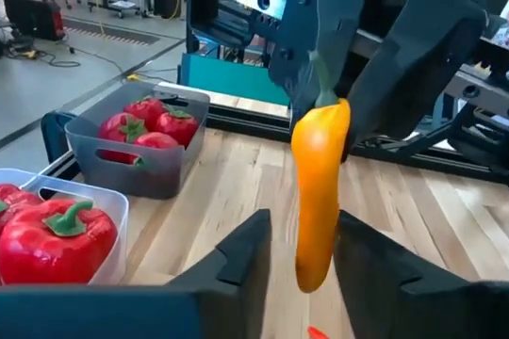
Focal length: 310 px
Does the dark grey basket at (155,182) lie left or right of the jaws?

left

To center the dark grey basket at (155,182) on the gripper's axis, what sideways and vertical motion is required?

left by 16.2 cm and down by 8.7 cm

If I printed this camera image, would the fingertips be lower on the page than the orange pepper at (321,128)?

yes

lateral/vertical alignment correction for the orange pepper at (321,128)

right by 0.1 cm and up by 3.9 cm

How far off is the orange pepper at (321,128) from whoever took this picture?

about 7.7 cm

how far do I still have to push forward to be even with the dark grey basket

about 25.8 cm

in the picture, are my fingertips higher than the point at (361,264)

yes

